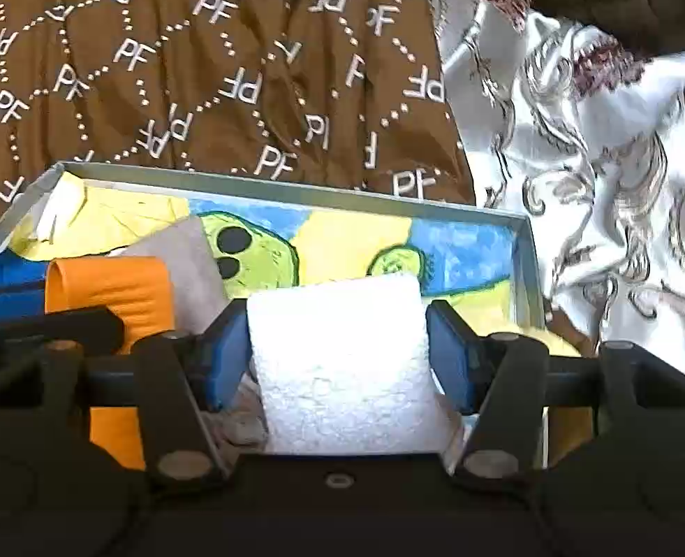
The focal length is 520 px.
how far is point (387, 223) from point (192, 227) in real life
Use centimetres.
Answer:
12.8
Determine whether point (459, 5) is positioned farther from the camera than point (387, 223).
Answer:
yes
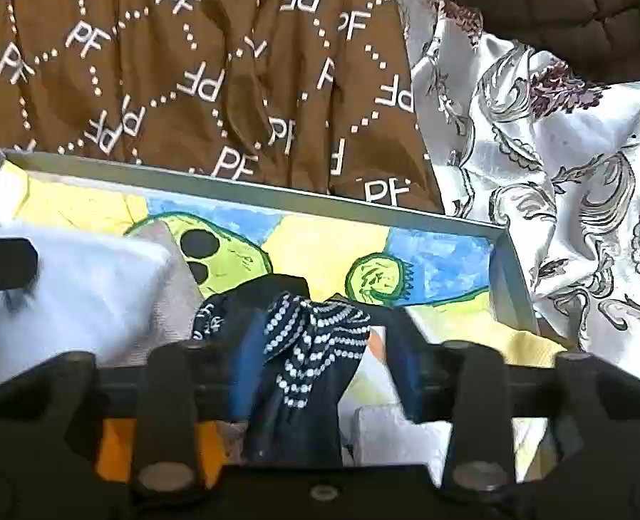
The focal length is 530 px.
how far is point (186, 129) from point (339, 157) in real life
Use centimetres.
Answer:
11.9
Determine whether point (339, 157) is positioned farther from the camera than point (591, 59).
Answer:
no
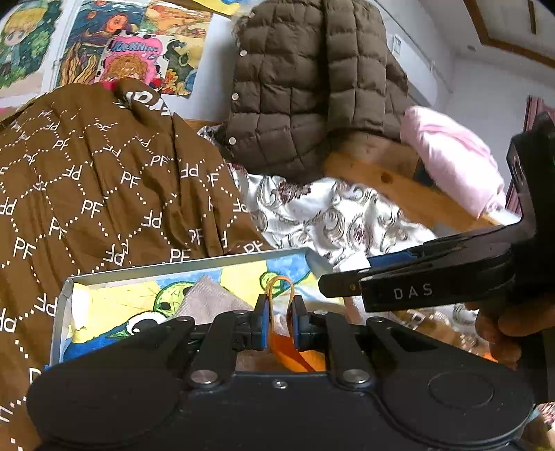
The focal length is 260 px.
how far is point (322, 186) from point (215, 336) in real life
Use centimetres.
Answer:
51.3
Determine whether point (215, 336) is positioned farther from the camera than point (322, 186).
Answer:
no
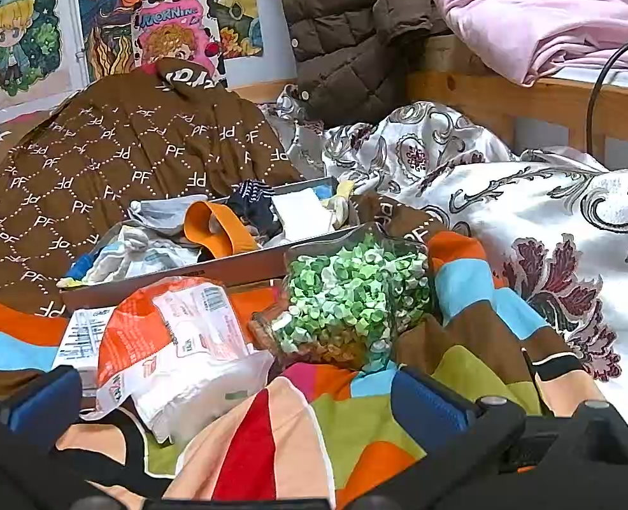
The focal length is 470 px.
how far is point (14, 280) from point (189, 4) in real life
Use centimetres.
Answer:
105.0
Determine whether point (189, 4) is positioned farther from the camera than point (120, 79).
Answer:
yes
